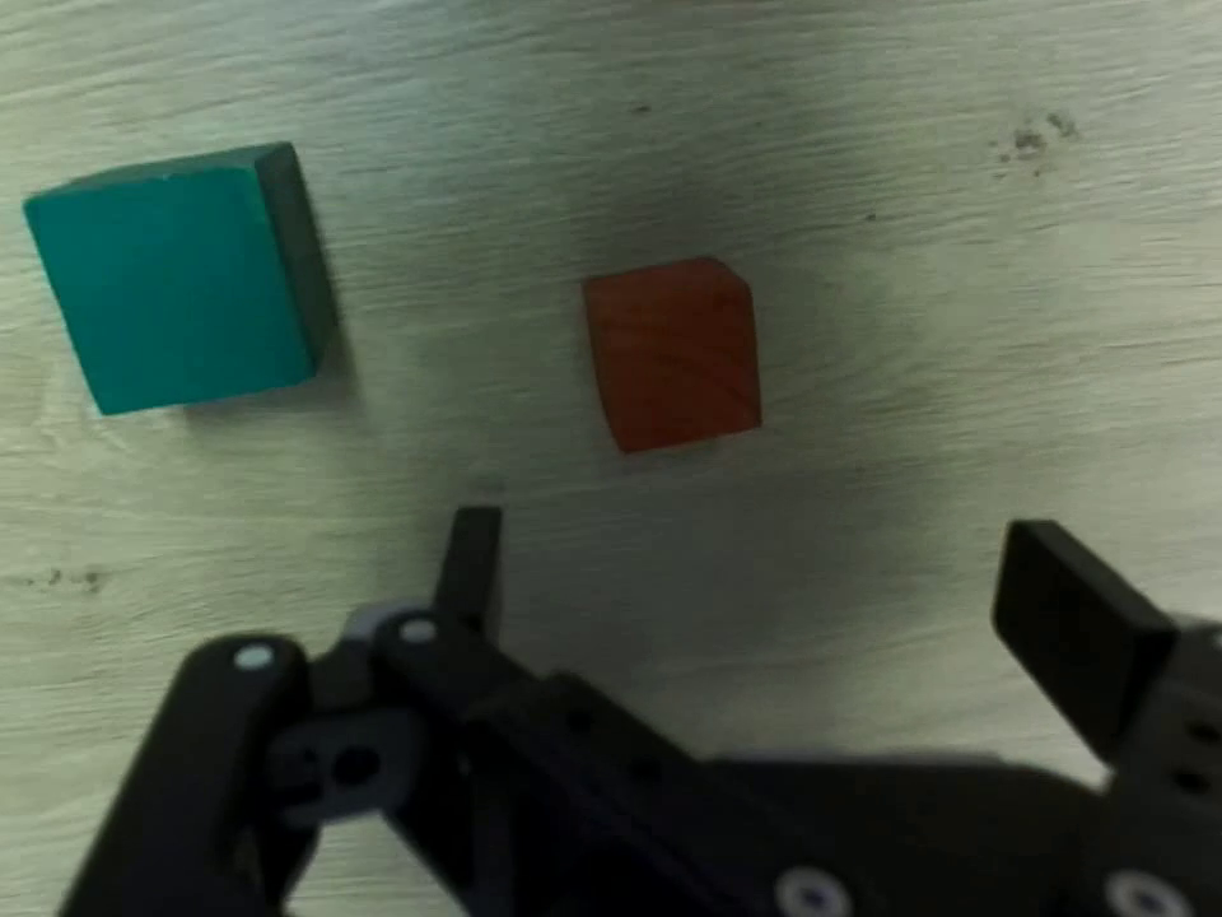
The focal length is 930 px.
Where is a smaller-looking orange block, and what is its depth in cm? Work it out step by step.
Pixel: (679, 353)
Opposite edges: (660, 265), (693, 444)
Apparent span = √((693 − 660)² + (444 − 265)²) = 182 px
Actual span ≈ 5.1 cm
Depth = focal length × actual span ÷ apparent span = 930 × 5.1 ÷ 182 = 26.1 cm
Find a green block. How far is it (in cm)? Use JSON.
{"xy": [175, 283], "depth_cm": 20.4}
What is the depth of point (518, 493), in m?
0.291
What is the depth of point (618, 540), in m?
0.302
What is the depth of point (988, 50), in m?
0.253
